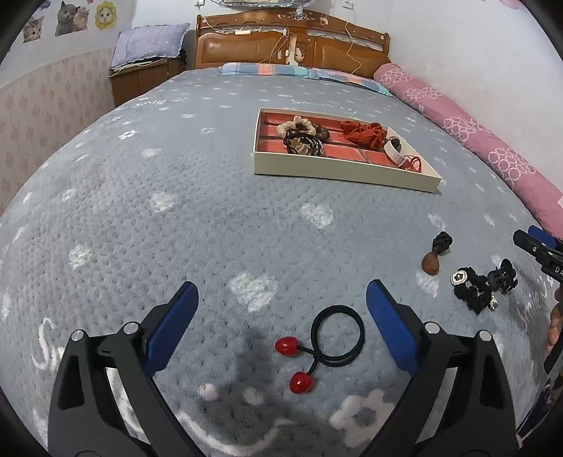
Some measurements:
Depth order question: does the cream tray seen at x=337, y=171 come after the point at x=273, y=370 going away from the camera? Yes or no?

yes

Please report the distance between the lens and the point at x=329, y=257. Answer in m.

approx. 0.211 m

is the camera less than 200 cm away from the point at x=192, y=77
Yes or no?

yes

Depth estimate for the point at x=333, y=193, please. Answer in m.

approx. 0.287 m

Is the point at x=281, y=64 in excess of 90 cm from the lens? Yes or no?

yes

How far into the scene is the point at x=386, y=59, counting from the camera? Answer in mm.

approx. 1435 mm

